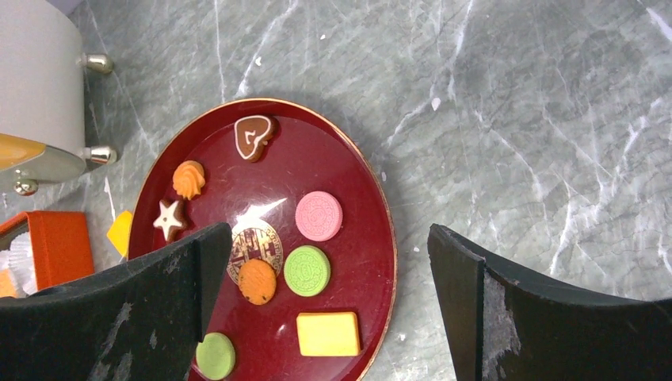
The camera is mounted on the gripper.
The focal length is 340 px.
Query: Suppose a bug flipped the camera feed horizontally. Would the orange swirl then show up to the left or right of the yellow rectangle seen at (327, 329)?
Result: right
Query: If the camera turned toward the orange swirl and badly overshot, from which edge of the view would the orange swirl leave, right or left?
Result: right
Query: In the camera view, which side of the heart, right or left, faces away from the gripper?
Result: left
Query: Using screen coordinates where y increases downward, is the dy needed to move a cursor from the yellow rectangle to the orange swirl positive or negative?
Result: negative
